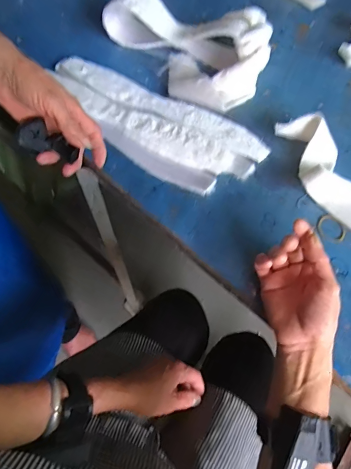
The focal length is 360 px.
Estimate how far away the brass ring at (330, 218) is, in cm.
45.4
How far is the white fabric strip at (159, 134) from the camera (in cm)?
53.7
